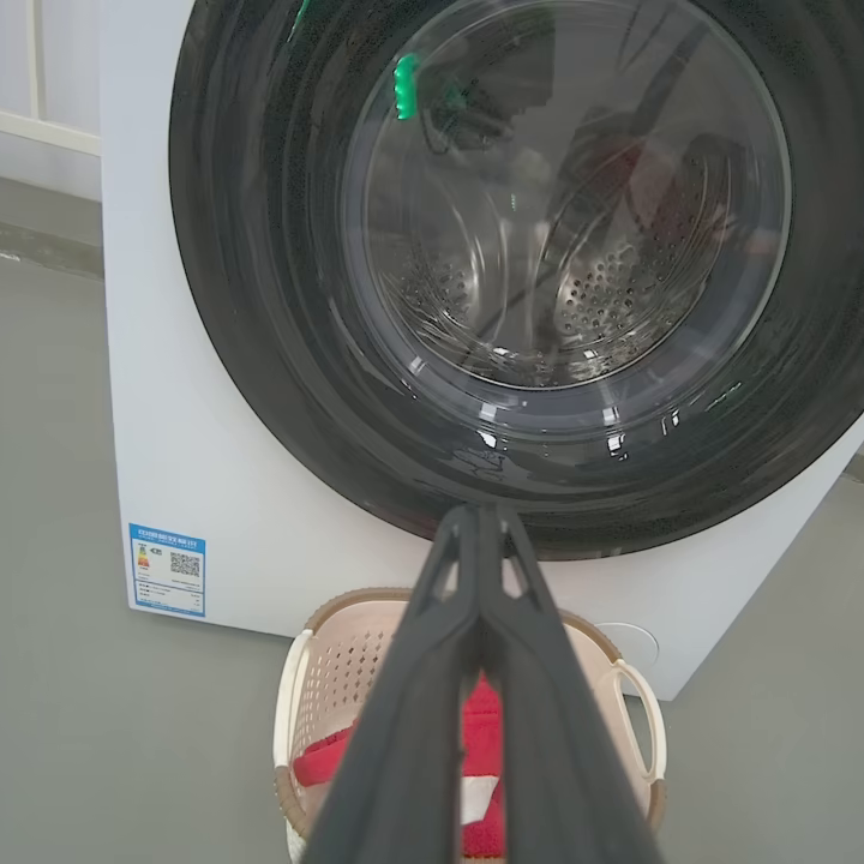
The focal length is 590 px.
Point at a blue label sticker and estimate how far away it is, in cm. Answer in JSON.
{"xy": [165, 553], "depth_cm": 48.5}
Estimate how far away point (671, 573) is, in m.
0.506
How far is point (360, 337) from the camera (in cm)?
39.3
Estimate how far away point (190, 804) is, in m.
0.395
